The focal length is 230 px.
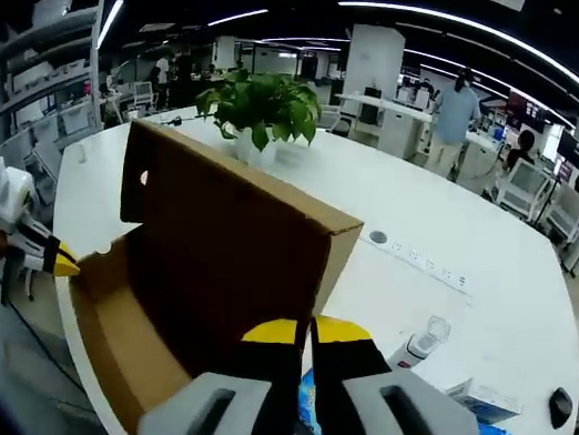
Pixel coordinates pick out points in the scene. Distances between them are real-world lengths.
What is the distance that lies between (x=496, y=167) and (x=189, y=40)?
7.115 meters

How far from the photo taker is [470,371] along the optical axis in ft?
0.717

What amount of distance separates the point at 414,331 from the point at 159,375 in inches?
14.59

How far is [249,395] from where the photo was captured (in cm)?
5.2

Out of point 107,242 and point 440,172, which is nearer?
point 107,242

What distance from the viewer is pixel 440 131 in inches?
81.11

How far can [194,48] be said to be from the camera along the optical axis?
4.700 meters

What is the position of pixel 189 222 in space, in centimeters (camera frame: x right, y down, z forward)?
(-10.1, 0.5, 22.0)

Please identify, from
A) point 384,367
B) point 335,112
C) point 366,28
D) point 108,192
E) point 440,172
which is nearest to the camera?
point 384,367

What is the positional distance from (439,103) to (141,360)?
2.900 metres

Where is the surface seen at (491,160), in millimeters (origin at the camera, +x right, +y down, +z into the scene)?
(2333, -664, 1893)

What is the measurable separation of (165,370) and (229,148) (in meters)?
0.760

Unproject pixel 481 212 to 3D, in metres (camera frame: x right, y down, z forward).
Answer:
(0.668, -0.015, 0.613)

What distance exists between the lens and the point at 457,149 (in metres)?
2.057

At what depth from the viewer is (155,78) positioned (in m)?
4.422

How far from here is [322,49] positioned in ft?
16.220

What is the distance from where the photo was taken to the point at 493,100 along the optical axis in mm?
3623

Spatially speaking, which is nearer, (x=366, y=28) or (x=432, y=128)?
(x=432, y=128)

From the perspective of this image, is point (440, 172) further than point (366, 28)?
No

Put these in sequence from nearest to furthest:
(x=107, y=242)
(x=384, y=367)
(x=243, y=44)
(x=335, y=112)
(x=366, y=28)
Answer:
1. (x=384, y=367)
2. (x=107, y=242)
3. (x=335, y=112)
4. (x=366, y=28)
5. (x=243, y=44)

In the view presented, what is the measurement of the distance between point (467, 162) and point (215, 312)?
2.993 metres

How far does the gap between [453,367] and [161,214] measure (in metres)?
0.466

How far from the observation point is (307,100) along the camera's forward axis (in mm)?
609
